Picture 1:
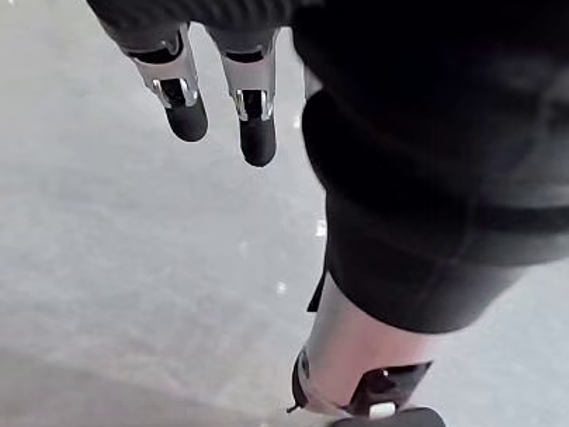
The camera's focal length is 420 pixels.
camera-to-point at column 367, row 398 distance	0.094 meters
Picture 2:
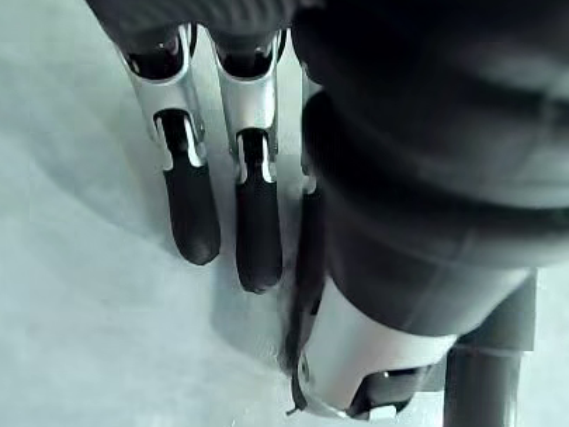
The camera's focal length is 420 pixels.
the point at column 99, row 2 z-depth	0.075 meters
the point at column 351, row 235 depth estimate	0.061 meters
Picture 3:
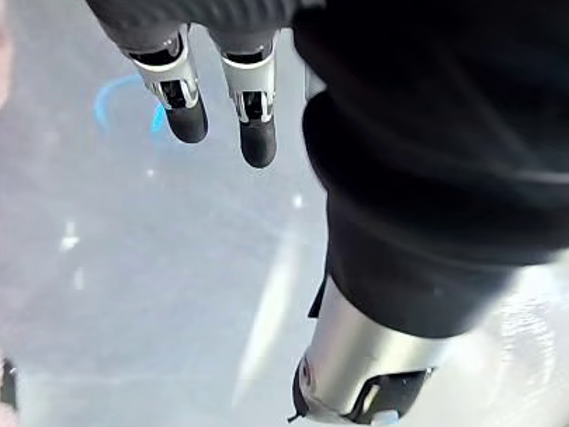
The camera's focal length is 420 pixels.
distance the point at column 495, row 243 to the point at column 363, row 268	0.024 meters
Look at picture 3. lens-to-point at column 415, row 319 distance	0.083 meters
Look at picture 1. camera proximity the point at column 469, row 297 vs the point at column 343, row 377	the point at column 469, row 297
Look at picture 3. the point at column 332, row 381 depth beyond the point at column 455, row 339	0.026 meters
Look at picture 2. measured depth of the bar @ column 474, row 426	0.081 meters
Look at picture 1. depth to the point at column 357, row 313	0.074 meters
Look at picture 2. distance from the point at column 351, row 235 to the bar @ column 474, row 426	0.051 meters
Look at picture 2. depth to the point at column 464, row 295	0.061 meters
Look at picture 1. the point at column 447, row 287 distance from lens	0.060 meters
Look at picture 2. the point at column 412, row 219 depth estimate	0.055 meters
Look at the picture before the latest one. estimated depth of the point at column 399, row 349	0.072 meters
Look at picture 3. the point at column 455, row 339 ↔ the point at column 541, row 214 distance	0.038 meters
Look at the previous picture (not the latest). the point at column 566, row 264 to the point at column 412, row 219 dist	0.122 meters
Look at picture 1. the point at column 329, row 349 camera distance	0.087 meters
